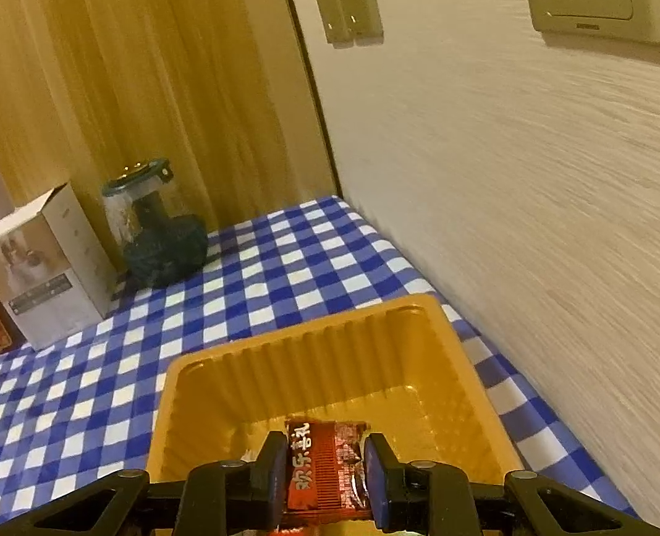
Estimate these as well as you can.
Q: Tell me how far into the scene the red-brown snack packet at (329, 468) sits, measured from the camera.
A) 0.123 m B) 0.233 m
A: A
Q: Tell me how far into the scene the spot at (473, 250) sits, measured from the camera.
A) 0.361 m B) 0.210 m C) 0.619 m D) 0.123 m
A: A
Q: Tell me how far into the scene the tray at (304, 339) sits, measured from the camera.
A) 0.342 m B) 1.699 m C) 0.584 m D) 0.996 m
A: A
Q: Tell me how far into the scene the spot at (245, 224) sits, measured from the camera.
A) 0.422 m B) 0.735 m C) 2.236 m D) 1.282 m
A: B
Q: Tell me how far into the scene the spot at (529, 194) sits, measured from the camera.
A) 0.164 m B) 0.260 m
A: B
Q: Tell me how far into the scene the spot at (342, 170) sits, measured from the camera.
A) 0.712 m B) 0.351 m
A: A
